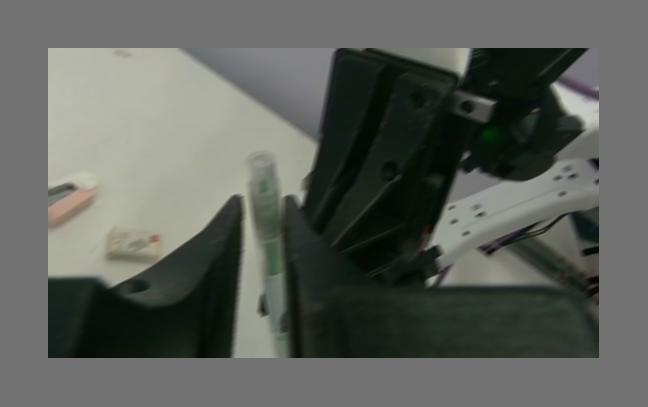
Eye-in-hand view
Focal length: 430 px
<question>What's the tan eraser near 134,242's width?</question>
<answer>Somewhere near 3.2 centimetres.</answer>
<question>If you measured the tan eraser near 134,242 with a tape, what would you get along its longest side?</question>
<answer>Estimated 5.7 centimetres.</answer>
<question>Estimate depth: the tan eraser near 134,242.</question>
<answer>Estimated at 46.8 centimetres.</answer>
